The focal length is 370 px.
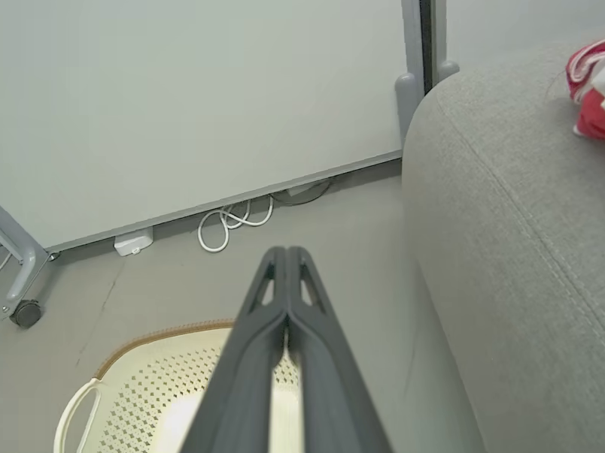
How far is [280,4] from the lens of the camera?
607 millimetres

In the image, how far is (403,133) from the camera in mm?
774

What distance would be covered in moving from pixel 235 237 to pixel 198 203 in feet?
0.382

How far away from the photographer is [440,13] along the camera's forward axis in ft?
2.090

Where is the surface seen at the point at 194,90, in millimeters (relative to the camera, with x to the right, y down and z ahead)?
(-203, -255, 683)

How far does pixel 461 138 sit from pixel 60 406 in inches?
30.06

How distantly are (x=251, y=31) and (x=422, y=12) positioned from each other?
0.296m

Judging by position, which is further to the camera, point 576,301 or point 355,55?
point 355,55

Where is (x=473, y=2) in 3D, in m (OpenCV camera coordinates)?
(0.290, -0.381, 0.629)

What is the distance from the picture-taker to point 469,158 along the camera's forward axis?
32.2 centimetres

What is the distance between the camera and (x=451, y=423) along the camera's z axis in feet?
1.513

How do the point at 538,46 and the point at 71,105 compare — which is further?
the point at 71,105

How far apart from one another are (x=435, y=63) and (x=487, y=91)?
379 millimetres

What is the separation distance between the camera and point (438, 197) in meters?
0.361

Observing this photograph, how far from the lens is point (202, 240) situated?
34.52 inches

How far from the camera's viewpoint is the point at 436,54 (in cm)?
68.1

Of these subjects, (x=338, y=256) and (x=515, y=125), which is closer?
(x=515, y=125)

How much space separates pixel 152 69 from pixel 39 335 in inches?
24.60

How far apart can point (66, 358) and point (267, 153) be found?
58.7 cm

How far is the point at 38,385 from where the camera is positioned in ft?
2.205

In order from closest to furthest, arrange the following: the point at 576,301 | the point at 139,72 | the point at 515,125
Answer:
the point at 576,301
the point at 515,125
the point at 139,72

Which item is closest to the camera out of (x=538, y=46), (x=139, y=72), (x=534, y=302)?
(x=534, y=302)

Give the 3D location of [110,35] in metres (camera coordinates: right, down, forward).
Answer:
(-0.327, -0.326, 0.611)
